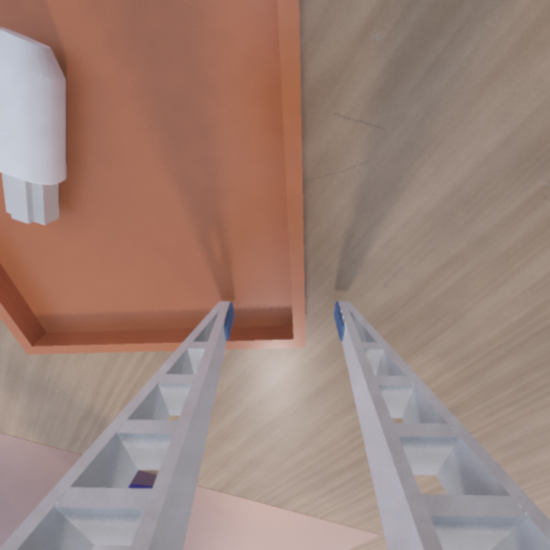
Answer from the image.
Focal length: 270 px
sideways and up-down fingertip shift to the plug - 6.9 cm to the left; 6.6 cm up
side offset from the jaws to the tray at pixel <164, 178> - 4.1 cm to the left
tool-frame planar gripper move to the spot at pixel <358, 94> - 2.1 cm to the right; 7.4 cm up
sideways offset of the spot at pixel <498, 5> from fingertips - 5.3 cm to the right
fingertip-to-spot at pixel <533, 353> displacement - 11.9 cm to the right; 2.8 cm down; 0.5 cm forward
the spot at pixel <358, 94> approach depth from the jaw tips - 0.7 cm
